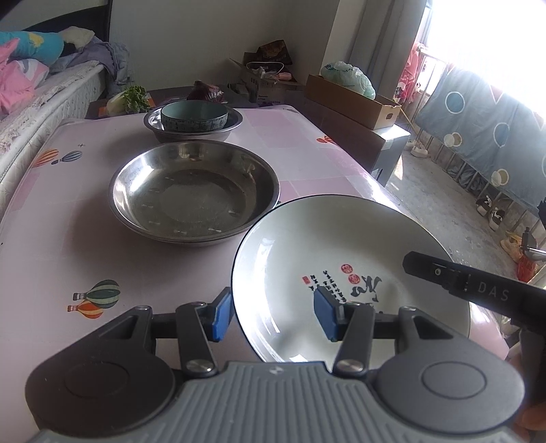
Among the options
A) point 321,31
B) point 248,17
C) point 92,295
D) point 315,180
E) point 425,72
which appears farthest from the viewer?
point 425,72

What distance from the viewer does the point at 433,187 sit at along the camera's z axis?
1.660 m

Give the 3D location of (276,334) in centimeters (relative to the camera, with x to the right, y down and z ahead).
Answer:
(0.1, 6.3, 15.0)

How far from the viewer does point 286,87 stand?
1497mm

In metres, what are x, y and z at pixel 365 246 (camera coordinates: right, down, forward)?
(0.078, 0.012, 0.210)

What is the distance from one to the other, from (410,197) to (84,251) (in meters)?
1.652

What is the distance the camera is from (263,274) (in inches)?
6.80

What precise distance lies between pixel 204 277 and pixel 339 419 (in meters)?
0.204

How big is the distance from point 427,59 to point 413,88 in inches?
14.72

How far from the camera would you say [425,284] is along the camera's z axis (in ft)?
0.588

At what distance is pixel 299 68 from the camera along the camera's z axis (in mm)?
1483

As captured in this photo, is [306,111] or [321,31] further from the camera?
[321,31]

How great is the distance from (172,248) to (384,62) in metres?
1.601

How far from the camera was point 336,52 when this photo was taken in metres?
1.279

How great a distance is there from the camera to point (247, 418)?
1.68 inches

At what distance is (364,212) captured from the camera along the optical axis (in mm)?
214

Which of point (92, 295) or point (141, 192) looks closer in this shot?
point (92, 295)

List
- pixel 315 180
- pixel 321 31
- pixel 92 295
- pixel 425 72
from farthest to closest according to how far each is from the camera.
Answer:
pixel 425 72
pixel 321 31
pixel 315 180
pixel 92 295

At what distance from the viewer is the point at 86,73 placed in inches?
29.42

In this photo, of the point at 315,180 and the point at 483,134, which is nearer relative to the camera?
the point at 315,180

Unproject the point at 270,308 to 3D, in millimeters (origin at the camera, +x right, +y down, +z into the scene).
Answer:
(-3, 49, 160)

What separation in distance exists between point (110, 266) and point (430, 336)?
0.258 metres

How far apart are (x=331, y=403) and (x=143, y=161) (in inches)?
13.22
